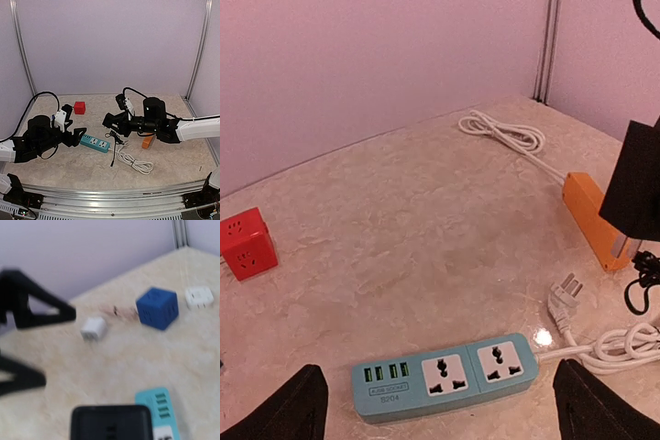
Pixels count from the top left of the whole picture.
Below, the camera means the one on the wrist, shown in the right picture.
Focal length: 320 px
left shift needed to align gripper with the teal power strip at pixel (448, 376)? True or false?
False
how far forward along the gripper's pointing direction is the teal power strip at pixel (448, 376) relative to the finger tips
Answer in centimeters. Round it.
About 10 centimeters.
